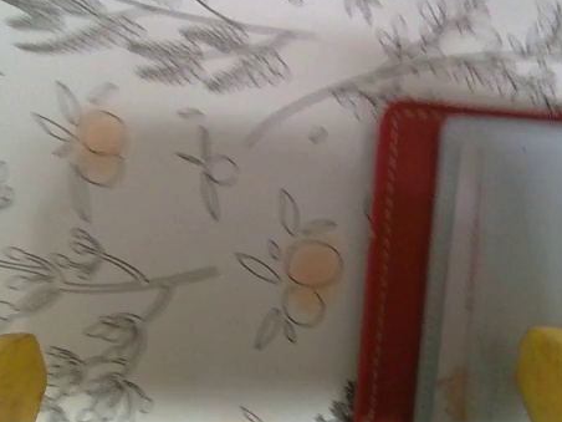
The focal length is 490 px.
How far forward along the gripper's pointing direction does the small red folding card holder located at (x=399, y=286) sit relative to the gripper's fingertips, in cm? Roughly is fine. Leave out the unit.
2
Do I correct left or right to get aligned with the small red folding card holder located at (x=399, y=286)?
right
